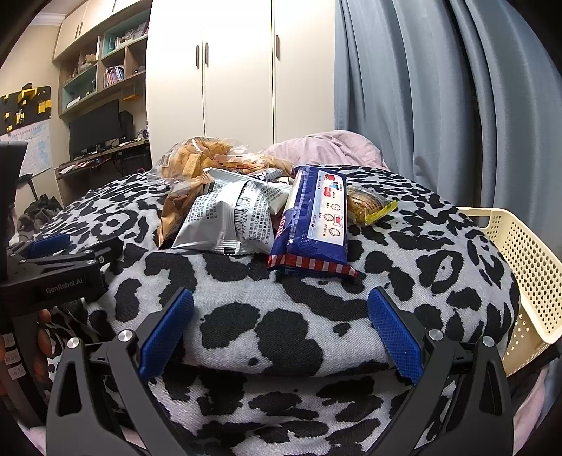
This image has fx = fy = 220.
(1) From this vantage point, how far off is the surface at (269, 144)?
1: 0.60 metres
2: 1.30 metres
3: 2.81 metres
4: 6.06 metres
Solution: 2
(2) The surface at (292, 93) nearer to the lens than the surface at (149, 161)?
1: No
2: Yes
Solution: 2
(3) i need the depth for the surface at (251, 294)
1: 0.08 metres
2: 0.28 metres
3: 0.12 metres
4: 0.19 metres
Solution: 3
